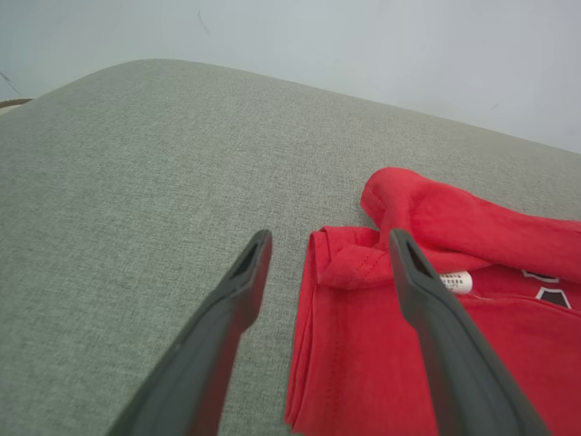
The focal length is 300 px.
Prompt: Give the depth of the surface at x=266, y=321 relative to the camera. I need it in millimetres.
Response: 145 millimetres

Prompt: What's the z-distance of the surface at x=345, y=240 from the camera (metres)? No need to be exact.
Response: 0.16 metres

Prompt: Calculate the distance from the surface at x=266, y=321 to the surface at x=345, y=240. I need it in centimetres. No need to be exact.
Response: 6 centimetres

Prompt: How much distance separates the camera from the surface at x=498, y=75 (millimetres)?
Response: 479 millimetres

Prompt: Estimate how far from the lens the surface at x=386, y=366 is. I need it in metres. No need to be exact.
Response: 0.13 metres

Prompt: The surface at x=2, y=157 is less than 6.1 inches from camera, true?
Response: No

